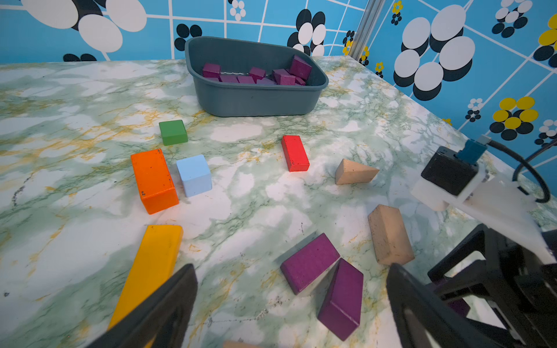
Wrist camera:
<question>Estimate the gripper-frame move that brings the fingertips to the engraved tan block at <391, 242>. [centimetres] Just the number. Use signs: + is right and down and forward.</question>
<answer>[+11.7, +8.6, +9.6]</answer>
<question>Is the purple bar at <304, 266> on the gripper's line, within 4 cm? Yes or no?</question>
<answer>No</answer>
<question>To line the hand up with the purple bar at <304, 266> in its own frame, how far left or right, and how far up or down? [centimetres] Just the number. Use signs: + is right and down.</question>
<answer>[+1.7, +8.8]</answer>
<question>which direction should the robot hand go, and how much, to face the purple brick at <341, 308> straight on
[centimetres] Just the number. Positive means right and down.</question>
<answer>[+4.7, +9.7]</answer>
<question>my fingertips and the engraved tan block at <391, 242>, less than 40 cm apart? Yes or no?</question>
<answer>Yes</answer>
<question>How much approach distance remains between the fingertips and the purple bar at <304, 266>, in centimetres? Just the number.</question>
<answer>6.9</answer>
